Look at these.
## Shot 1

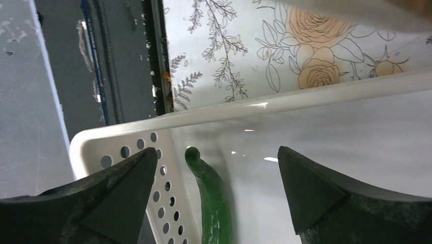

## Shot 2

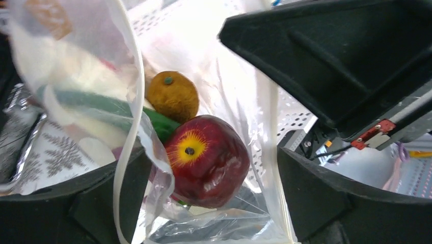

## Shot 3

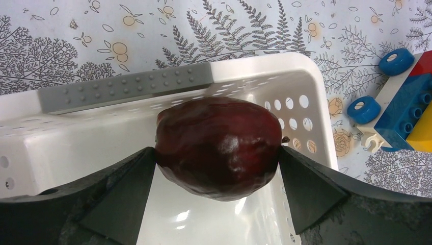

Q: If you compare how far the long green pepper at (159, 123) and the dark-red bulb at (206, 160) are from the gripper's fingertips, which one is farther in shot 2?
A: long green pepper
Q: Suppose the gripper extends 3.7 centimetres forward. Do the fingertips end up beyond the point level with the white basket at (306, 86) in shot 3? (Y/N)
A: Y
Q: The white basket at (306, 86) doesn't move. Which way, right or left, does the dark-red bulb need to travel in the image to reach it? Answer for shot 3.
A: right
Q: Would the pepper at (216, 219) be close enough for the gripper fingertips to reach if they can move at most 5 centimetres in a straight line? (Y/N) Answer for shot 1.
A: N
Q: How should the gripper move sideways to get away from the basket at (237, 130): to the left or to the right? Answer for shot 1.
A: left
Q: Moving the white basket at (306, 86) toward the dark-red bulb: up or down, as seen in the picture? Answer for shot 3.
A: down
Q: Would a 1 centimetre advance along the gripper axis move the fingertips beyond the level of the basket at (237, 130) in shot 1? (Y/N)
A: N
